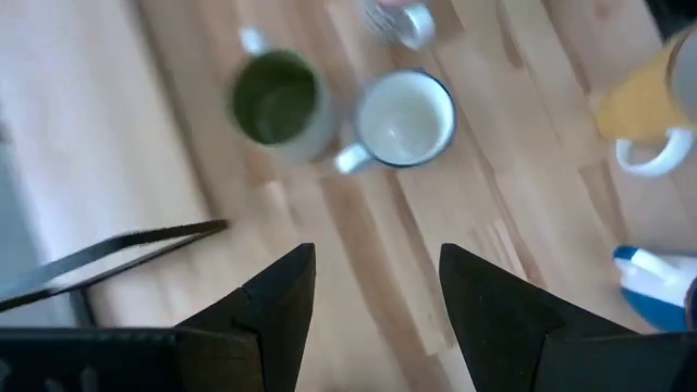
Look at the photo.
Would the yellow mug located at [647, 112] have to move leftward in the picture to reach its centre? yes
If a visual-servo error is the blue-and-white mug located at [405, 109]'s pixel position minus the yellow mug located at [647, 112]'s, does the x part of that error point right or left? left
